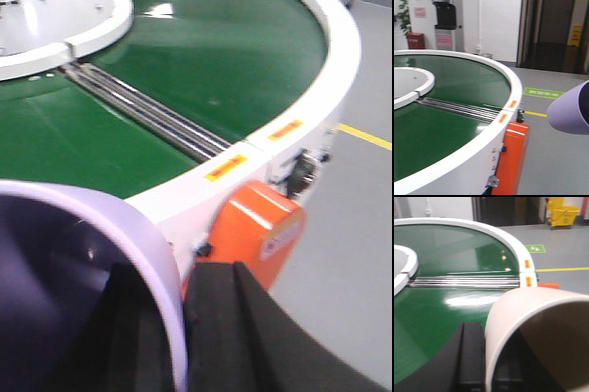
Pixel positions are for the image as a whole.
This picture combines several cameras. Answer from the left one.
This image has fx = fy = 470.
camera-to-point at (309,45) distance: 1078 millimetres.
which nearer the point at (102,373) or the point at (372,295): The point at (102,373).
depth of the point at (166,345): 93 millimetres.
